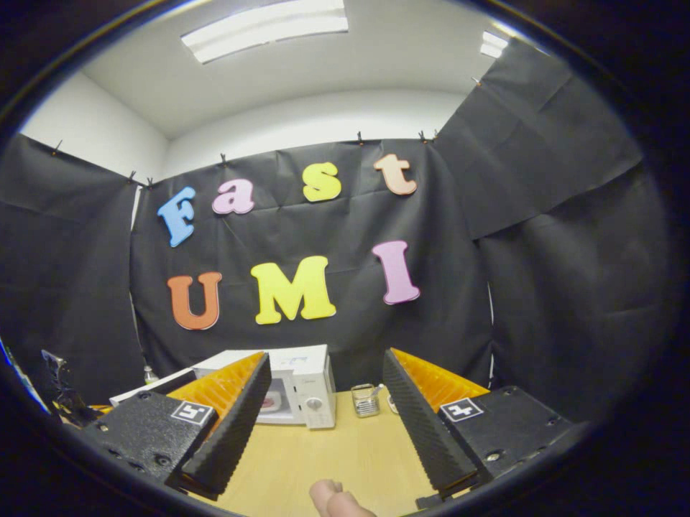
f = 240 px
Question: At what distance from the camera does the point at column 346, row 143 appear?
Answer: 120.1 cm

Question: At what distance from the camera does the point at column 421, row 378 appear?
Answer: 10.9 cm

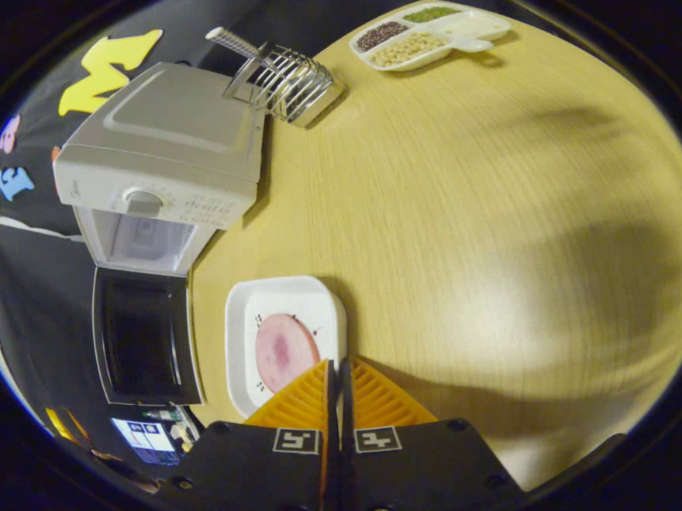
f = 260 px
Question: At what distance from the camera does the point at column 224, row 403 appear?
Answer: 31.4 cm

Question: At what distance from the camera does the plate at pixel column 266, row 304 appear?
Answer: 21.7 cm

